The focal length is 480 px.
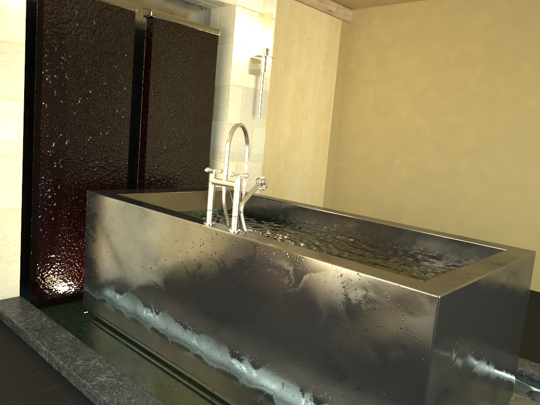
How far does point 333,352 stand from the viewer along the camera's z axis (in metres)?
1.65

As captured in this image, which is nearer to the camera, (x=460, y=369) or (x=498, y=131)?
(x=460, y=369)

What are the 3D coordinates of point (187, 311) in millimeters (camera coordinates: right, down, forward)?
(-381, 499, 2193)

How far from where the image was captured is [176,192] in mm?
3066

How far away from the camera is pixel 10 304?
2721 mm

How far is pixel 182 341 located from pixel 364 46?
13.7ft

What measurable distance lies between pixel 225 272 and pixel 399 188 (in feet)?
11.5

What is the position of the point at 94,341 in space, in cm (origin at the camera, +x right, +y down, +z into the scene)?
(-92, 73, 251)

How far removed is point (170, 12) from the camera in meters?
3.64

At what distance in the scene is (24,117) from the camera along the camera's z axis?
3.00 metres

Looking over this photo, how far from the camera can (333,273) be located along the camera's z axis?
163 centimetres

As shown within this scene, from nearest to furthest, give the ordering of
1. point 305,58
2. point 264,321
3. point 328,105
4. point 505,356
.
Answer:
point 264,321, point 505,356, point 305,58, point 328,105

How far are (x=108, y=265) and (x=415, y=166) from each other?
3.42 meters

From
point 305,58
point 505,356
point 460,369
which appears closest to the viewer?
point 460,369

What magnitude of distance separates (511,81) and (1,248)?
4.28 metres

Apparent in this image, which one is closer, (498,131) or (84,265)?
(84,265)

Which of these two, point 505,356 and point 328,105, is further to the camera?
point 328,105

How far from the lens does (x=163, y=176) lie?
3.50 metres

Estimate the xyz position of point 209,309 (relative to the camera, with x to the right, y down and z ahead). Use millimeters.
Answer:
(-266, 468, 2086)

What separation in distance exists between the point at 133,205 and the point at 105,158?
0.83 m

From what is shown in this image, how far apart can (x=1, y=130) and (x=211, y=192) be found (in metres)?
1.39

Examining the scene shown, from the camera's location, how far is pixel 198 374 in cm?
215

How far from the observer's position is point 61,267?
3039mm
